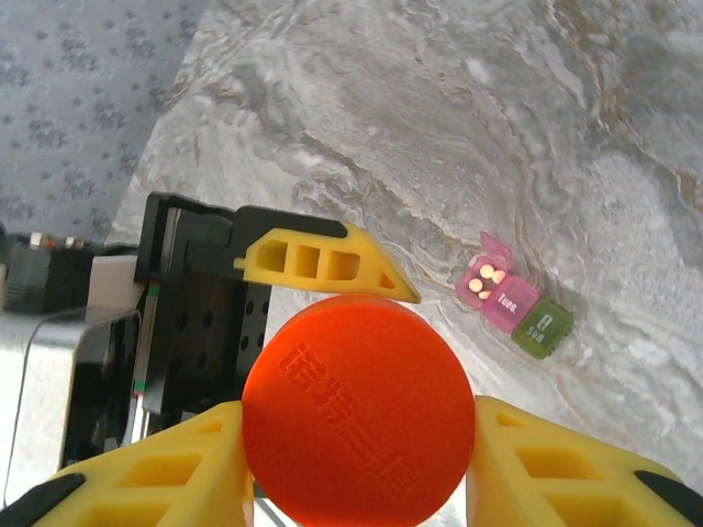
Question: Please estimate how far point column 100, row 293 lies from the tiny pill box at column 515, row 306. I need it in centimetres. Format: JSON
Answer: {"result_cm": 28.1}

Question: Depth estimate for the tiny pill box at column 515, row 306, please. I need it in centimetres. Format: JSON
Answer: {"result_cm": 32.5}

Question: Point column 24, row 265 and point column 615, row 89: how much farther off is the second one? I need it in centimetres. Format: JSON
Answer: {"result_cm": 23.6}

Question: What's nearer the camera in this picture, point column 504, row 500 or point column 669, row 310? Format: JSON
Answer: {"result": "point column 504, row 500"}

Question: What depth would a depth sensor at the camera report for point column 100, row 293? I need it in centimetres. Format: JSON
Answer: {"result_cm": 12.9}

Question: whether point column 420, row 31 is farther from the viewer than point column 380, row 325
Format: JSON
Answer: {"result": true}

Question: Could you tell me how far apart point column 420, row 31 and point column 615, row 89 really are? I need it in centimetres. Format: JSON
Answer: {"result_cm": 19.5}

